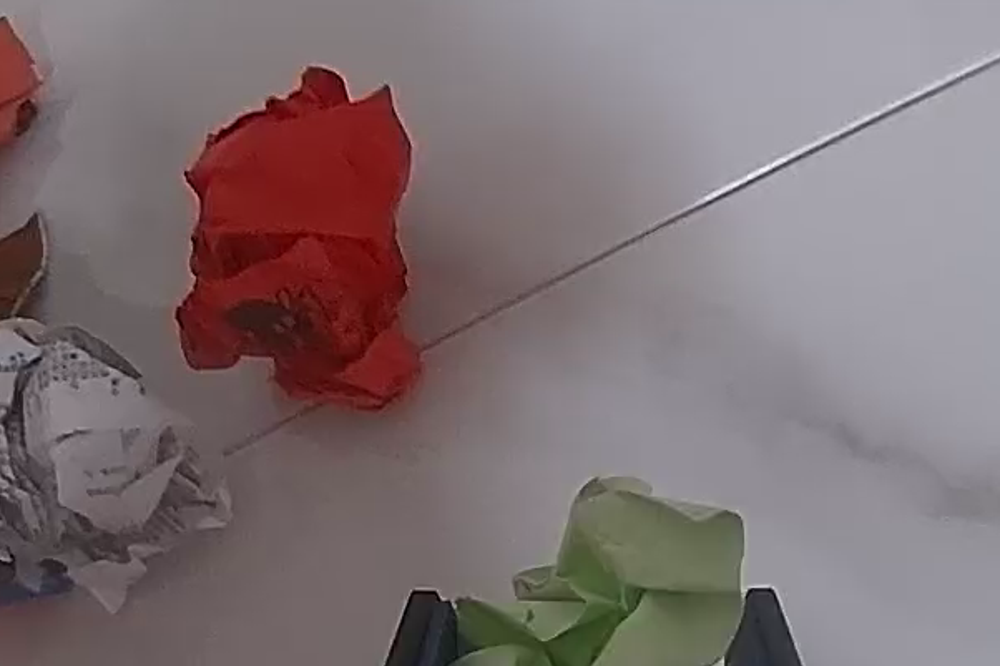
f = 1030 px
Q1. Panning which way, left or right, would be a mistake if you want the printed paper wad centred in the shot?
A1. right

Q2. Would pushing the crumpled green paper ball to the left, as seen from the camera, move it toward the printed paper wad?
A2. yes

Q3. With sorted(objs, key=lambda o: -o.x), would the crumpled red bag at x=304, y=238 appear after or before a detection at the image's centre column?
A3. after

